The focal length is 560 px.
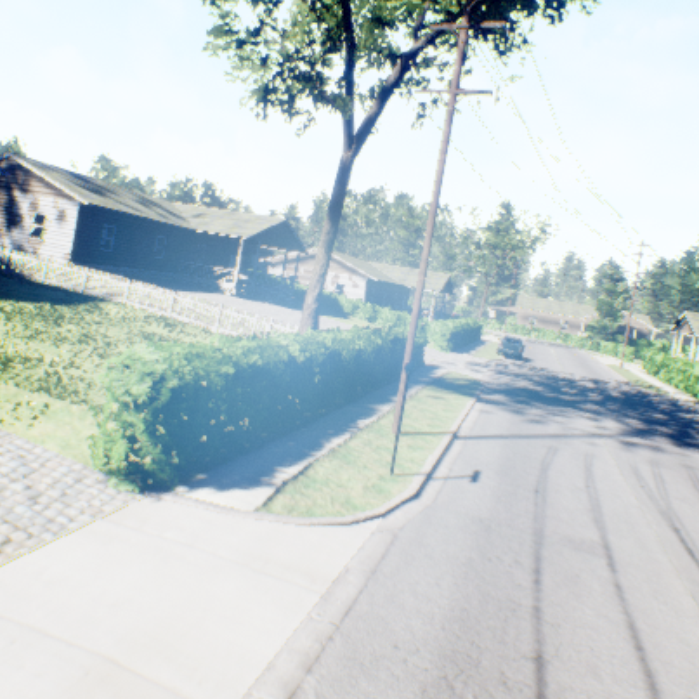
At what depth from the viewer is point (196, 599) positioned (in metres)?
6.43

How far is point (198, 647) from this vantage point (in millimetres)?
5715

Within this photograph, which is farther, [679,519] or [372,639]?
[679,519]

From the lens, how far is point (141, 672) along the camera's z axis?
5267 millimetres

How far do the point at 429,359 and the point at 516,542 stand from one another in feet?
78.4

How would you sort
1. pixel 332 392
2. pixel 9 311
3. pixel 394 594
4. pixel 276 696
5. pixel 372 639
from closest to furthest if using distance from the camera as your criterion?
pixel 276 696
pixel 372 639
pixel 394 594
pixel 332 392
pixel 9 311

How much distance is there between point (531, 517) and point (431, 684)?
5.56 meters

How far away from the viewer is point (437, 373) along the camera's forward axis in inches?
1070

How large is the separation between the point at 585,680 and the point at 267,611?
11.3 ft

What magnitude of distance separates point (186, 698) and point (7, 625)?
192 cm

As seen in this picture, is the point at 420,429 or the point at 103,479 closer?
the point at 103,479

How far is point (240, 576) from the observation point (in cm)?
702

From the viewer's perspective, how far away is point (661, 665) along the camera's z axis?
6757 mm

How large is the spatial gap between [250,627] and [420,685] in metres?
1.79

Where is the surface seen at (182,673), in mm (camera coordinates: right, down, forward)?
(-1476, 2845, 5350)

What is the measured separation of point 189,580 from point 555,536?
6323 mm

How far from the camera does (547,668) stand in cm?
634

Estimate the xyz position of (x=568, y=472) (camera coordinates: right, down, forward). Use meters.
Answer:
(5.43, 2.98, 14.10)

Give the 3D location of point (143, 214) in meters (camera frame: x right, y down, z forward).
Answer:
(-13.14, -8.74, 34.87)

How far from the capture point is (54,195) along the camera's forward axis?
31.6 meters

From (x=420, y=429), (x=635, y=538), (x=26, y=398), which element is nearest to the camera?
(x=635, y=538)

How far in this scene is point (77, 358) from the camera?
52.5ft
